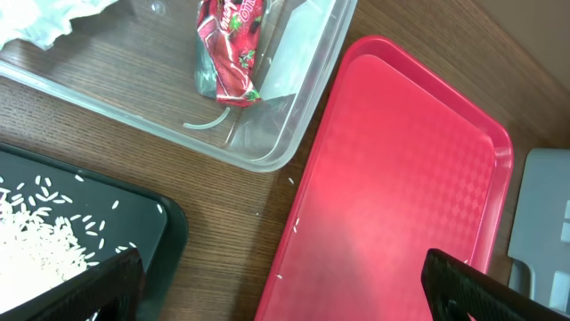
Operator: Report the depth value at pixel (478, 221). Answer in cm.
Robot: 37.8
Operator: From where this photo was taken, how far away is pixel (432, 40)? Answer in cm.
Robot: 33.5
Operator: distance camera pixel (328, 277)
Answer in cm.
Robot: 27.7
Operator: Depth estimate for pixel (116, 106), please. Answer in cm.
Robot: 19.8
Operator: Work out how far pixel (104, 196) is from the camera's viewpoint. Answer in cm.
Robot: 19.4
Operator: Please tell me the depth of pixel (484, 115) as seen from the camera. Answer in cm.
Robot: 35.6
